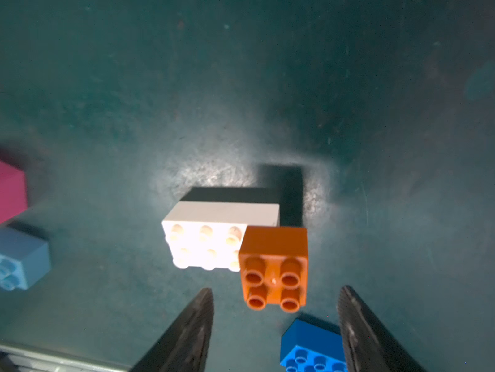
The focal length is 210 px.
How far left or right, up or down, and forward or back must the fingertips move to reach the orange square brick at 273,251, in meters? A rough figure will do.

right 0.00; up 0.02; forward 0.01

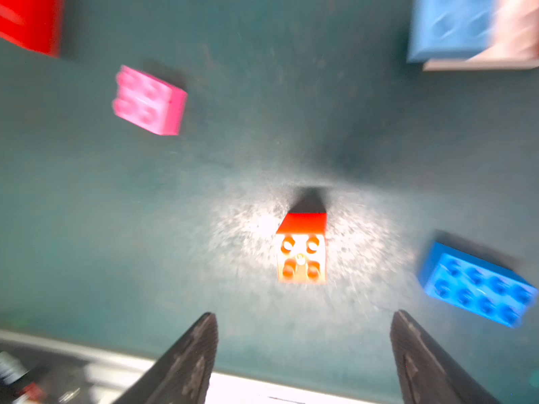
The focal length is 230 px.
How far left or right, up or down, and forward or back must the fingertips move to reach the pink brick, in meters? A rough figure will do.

left 0.11; up 0.07; forward 0.11

